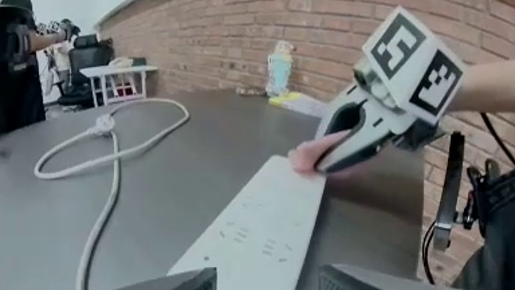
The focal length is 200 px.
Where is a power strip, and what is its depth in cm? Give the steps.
Position in the image: (258, 242)
Opposite edges: (210, 226), (300, 272)
Size in the image = sqrt((300 - 210)^2 + (272 - 226)^2) = 101 px
Real size ≈ 8.3 cm
Depth = focal length * real size / size in the image = 200 * 8.3 / 101 = 16.4 cm
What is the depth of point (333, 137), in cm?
23.9
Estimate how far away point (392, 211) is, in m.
0.27
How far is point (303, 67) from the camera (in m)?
0.81
